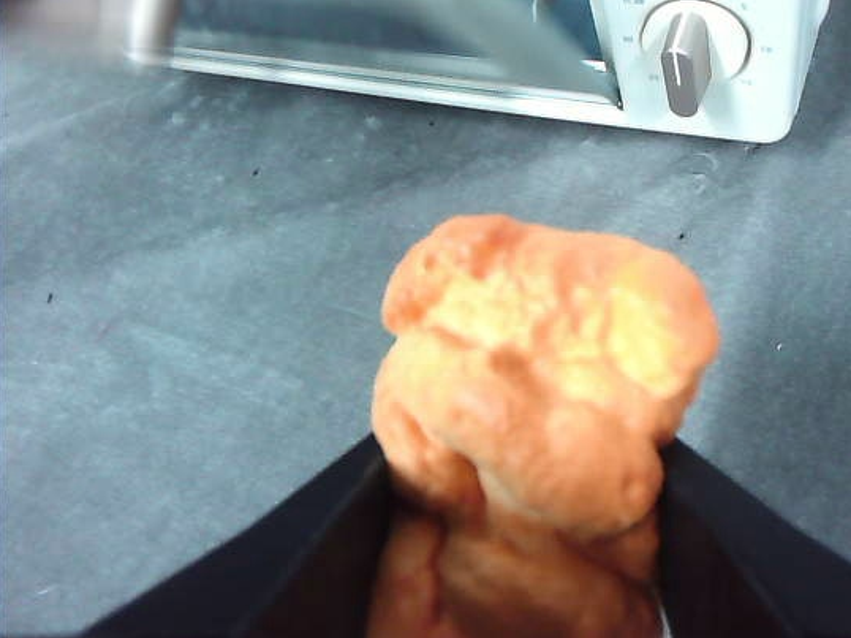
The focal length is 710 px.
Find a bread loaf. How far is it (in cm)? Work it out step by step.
Position in the image: (543, 372)
Endpoints: (376, 433), (668, 442)
Span in pixels = √((668 − 376)² + (442 − 433)²) = 292 px
Actual span ≈ 4.3 cm
Distance from the camera = focal length × actual span / span in pixels = 710 × 4.3 / 292 = 10.5 cm
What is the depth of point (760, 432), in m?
0.254
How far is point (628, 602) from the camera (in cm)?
9.9
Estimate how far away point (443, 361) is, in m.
0.099
